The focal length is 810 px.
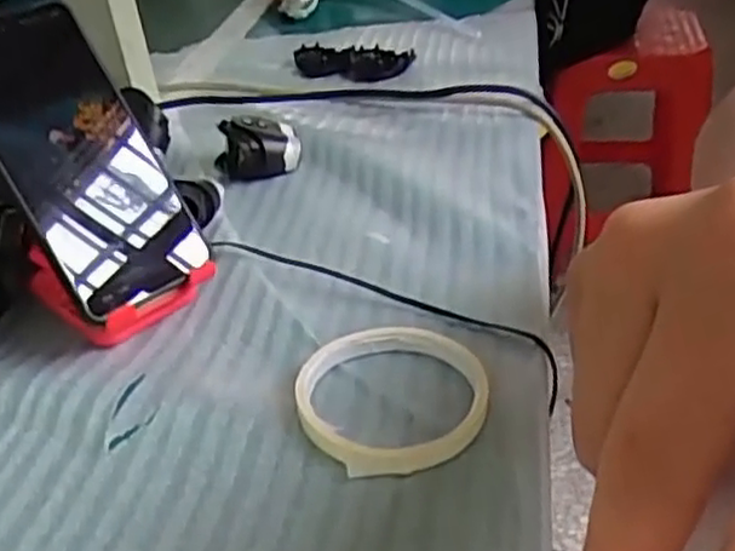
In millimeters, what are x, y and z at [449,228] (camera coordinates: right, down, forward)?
(50, -29, 491)

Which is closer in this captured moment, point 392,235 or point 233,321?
point 233,321

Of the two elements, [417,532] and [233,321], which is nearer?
[417,532]

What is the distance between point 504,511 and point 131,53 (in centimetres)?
46.9

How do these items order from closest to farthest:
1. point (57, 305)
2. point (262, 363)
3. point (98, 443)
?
1. point (98, 443)
2. point (262, 363)
3. point (57, 305)

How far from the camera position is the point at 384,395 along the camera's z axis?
0.383 meters

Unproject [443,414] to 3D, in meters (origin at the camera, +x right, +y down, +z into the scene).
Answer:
(0.035, 0.064, 0.372)

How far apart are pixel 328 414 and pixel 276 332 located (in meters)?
0.064

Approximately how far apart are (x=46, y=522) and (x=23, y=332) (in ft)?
0.462

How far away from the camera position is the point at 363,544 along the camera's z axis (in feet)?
1.024

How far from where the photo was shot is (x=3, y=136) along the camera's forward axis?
0.389 metres

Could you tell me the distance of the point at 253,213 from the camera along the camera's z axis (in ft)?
1.748

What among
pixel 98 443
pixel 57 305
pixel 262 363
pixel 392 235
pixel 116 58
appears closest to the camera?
pixel 98 443

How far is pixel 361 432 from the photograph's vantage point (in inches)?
14.28

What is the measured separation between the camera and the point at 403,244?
0.487 meters

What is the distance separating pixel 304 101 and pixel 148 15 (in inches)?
26.11

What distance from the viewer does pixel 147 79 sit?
2.127 ft

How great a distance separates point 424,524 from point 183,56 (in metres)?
0.642

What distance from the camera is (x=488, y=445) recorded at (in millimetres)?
353

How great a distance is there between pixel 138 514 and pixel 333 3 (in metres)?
0.702

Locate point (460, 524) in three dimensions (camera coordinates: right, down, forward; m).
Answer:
(0.036, 0.098, 0.319)

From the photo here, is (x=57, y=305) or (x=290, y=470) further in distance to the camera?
(x=57, y=305)

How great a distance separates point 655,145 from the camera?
1.881 meters
